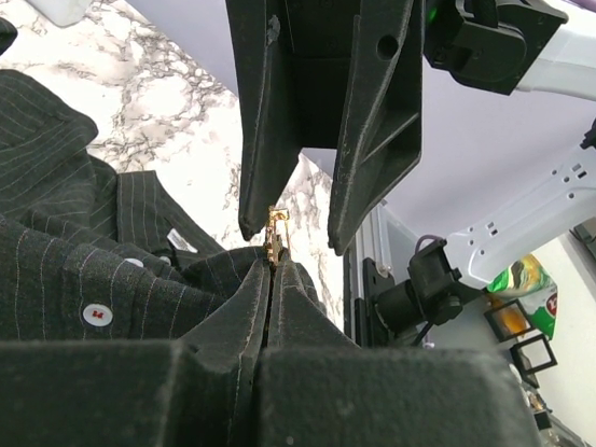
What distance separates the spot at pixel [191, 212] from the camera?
Roughly 45.3 cm.
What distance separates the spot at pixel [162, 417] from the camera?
Roughly 3.3 cm.
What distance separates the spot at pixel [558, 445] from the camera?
Roughly 82.3 cm.
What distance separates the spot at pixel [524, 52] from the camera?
Roughly 25.3 cm.
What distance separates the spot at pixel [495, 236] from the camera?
Roughly 48.8 cm.
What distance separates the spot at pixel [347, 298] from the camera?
Roughly 59.0 cm.
